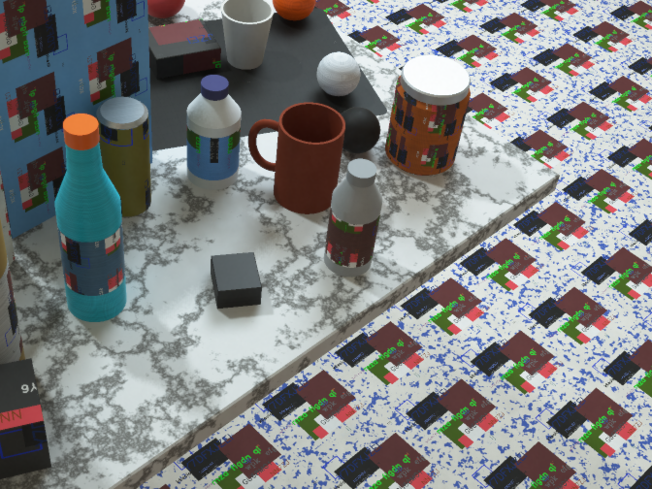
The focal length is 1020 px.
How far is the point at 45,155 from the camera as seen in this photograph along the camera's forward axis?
1.073m

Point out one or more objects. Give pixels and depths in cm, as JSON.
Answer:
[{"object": "mug", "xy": [302, 160], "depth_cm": 112.3}, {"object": "jar", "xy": [428, 114], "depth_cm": 117.5}, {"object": "bottle", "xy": [353, 220], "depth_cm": 105.6}, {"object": "box", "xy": [182, 48], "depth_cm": 132.9}]

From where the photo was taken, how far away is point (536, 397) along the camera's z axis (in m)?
1.947

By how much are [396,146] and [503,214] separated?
15.2cm

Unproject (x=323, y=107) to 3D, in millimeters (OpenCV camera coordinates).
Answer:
(-3, -155, 1155)

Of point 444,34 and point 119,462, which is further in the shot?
point 444,34

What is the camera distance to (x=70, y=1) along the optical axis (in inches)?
38.64

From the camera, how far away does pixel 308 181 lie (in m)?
1.144

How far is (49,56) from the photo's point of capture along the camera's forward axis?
100.1 cm

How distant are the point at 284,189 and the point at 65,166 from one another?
0.793 feet

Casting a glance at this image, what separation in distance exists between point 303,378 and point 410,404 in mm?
207

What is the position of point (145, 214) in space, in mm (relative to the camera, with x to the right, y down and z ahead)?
(-203, -33, 1153)

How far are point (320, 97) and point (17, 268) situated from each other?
46.2cm

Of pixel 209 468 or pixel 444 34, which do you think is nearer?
pixel 209 468

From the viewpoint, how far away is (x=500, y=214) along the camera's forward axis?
1.211 meters

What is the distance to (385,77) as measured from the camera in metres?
1.384

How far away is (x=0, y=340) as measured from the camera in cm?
90.1

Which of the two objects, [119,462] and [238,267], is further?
[238,267]
